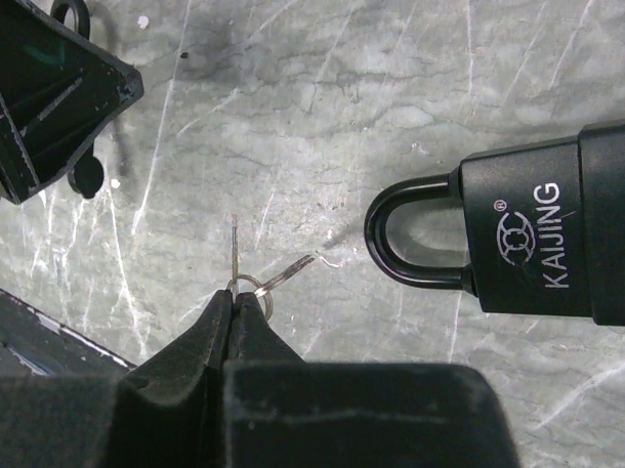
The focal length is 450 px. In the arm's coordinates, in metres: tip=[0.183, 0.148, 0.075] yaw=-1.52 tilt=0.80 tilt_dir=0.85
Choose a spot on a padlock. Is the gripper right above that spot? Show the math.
Padlock: at (561, 200)
Where the gripper would land: (330, 244)
Offset right in the picture ≈ 0.082 m
Offset up in the picture ≈ 0.038 m
Picture right, in the arm's axes = (cos(yaw), sin(yaw)) = (cos(-1.52), sin(-1.52)) = (0.051, -0.999)
Picture up, in the arm's axes = (-sin(yaw), cos(yaw)) = (0.999, 0.051)
Move = offset right * picture right + offset up * picture up = 0.082 * (0.051, -0.999) + 0.038 * (0.999, 0.051) = (0.042, -0.080) m
Target = tip + move = (0.183, 0.148) + (0.042, -0.080) = (0.225, 0.068) m
Distance to move = sqrt(0.042^2 + (-0.080)^2) = 0.090 m
Lined up (within 0.02 m)? 0.090 >= 0.02, so no
